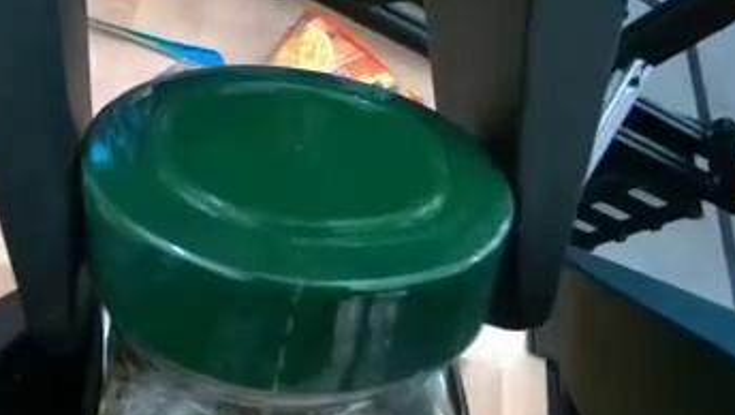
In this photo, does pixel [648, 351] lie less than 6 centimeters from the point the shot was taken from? No
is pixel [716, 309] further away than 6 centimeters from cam Yes
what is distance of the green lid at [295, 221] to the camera About 6.2 centimeters
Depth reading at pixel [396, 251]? About 6.2 centimeters
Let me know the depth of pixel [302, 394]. About 6.2 centimeters
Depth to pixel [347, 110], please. About 7.9 centimeters
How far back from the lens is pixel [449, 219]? About 6.8 centimeters
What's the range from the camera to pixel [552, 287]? About 8.1 centimeters
